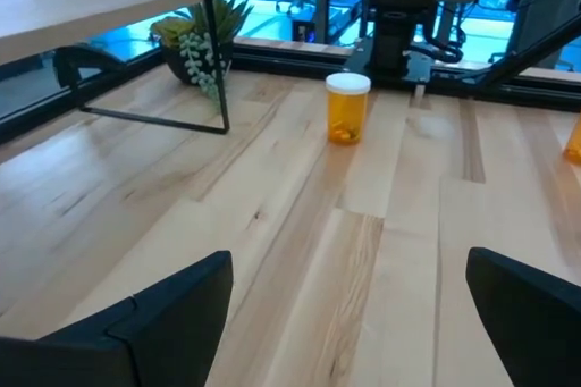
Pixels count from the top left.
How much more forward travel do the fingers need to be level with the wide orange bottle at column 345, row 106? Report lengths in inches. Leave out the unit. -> 11.5
